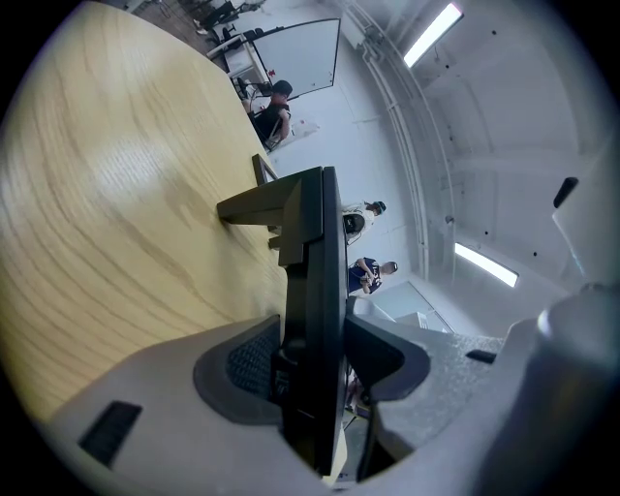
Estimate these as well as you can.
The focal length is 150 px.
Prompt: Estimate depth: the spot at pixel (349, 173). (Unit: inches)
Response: roughly 108.7 inches

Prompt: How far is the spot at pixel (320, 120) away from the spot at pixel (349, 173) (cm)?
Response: roughly 123.1 centimetres

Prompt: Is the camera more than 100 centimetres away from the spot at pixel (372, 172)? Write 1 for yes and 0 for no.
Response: 1

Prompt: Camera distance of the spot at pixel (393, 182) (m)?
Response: roughly 2.839 metres

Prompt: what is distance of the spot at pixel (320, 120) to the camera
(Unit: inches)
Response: roughly 93.1 inches

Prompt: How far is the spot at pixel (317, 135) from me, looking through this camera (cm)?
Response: roughly 247.3 centimetres

